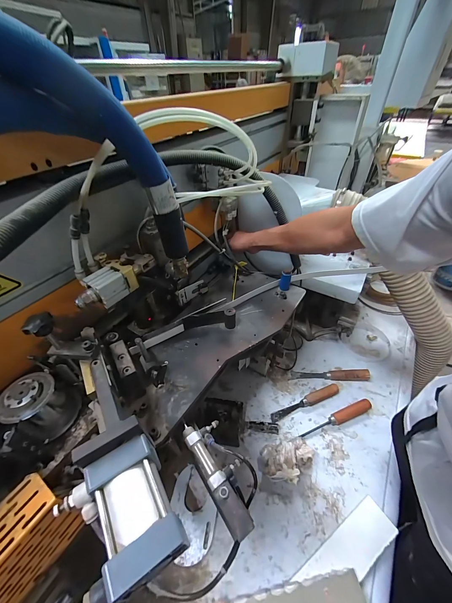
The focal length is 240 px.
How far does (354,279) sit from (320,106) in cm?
62.0

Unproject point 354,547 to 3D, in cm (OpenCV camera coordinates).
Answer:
(26.6, 50.7, 49.5)

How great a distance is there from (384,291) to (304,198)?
679 mm

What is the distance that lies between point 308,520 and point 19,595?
0.516m

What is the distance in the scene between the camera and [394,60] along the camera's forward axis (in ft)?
2.992

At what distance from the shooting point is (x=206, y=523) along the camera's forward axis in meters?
0.532

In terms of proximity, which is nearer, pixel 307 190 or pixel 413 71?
pixel 307 190

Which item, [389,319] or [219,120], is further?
[389,319]

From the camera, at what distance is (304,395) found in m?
0.737

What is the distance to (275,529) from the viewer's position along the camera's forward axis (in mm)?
525

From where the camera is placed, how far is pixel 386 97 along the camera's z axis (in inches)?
39.53

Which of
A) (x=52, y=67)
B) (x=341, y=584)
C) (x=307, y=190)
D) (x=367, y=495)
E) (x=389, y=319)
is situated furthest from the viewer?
(x=389, y=319)

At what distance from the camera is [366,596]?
44.8cm

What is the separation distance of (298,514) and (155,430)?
0.430 metres

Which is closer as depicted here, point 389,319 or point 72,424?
point 72,424

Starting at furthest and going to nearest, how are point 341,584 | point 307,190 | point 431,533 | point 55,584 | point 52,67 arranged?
point 307,190
point 341,584
point 431,533
point 55,584
point 52,67

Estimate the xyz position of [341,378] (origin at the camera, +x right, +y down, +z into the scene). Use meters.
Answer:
(0.364, 0.242, 0.756)

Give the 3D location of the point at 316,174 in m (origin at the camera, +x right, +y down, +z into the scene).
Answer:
(0.387, -0.545, 1.029)

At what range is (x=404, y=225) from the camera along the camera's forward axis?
311mm

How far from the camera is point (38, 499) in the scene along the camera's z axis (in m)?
0.303

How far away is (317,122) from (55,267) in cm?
96.8

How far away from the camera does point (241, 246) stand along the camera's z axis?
0.640 m

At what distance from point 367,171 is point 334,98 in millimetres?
381
